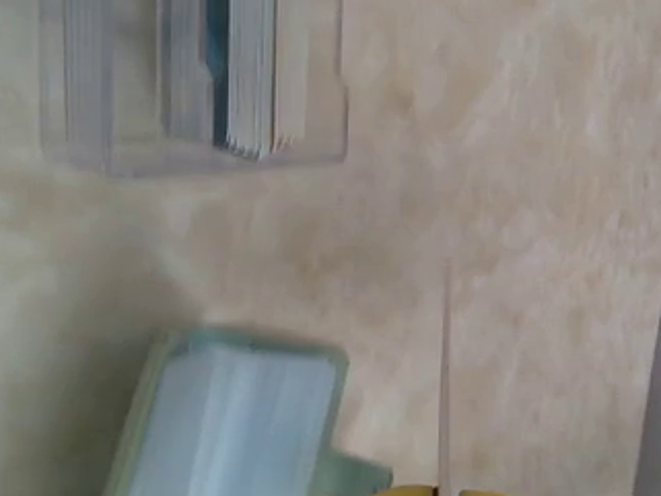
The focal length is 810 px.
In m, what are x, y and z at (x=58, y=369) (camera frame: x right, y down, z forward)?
(-0.081, 0.036, 0.256)

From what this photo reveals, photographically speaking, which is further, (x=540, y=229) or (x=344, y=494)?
(x=540, y=229)

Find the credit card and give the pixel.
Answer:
(443, 396)

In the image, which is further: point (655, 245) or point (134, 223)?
point (655, 245)

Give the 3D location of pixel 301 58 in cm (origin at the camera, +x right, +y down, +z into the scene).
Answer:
(-0.7, -4.9, 21.3)

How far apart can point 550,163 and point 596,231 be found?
0.290 ft

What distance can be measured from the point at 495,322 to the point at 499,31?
0.16 m

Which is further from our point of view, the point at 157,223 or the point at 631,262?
the point at 631,262

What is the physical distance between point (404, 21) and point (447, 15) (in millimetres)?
33

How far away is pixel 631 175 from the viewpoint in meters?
0.56

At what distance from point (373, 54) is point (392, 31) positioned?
0.02 meters

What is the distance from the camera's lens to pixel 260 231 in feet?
1.01

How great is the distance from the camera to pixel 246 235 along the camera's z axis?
0.30 m

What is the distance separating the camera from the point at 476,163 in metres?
0.41

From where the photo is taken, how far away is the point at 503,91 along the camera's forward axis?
1.373ft

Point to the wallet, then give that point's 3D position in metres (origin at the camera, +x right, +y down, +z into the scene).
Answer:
(219, 449), at (-0.038, 0.071, 0.292)

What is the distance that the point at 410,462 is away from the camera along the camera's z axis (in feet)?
1.33

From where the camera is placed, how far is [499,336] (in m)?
0.45

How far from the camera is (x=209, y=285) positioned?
0.29 meters
